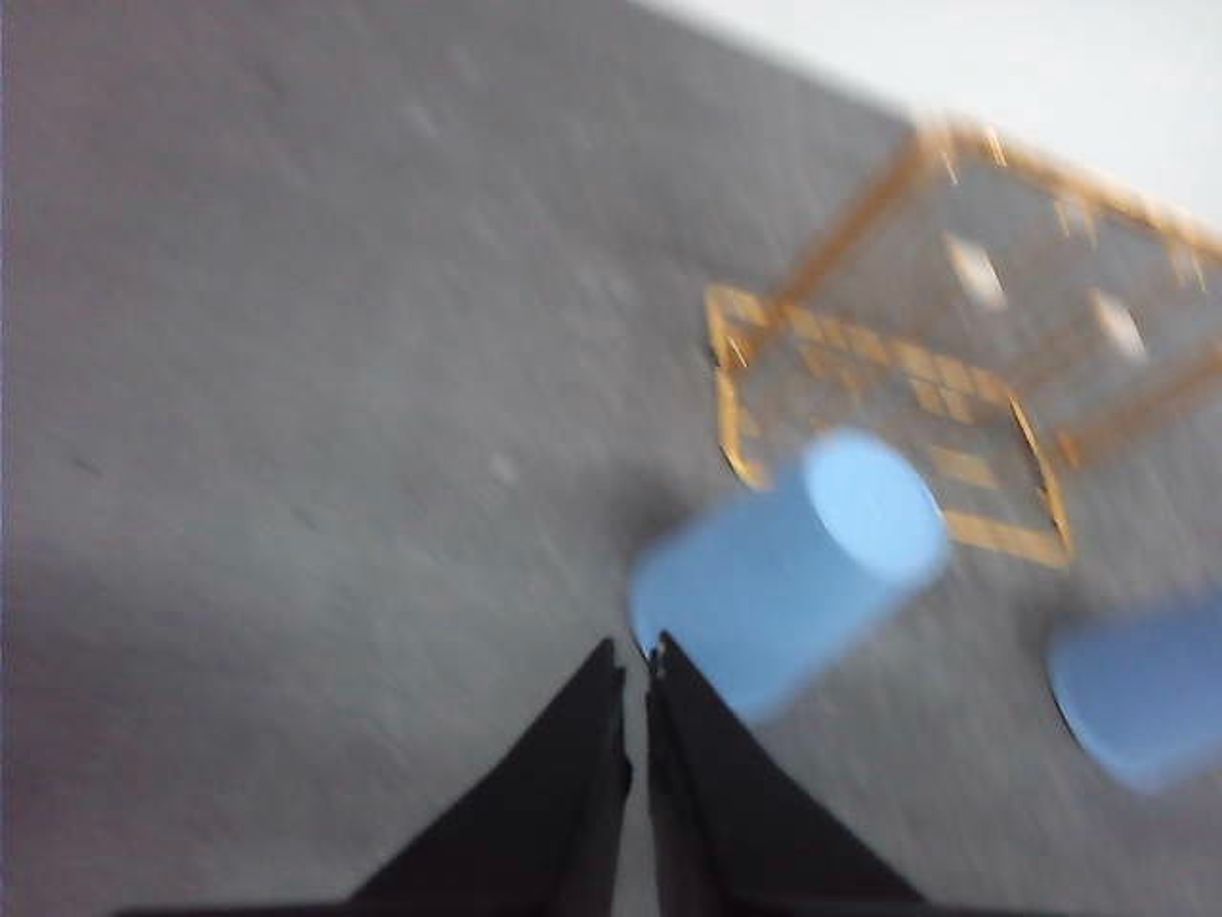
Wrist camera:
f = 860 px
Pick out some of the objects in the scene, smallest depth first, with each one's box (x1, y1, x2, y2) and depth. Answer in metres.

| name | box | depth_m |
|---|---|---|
| blue cup | [630, 428, 949, 720] | 0.303 |
| blue cup | [1048, 590, 1222, 793] | 0.415 |

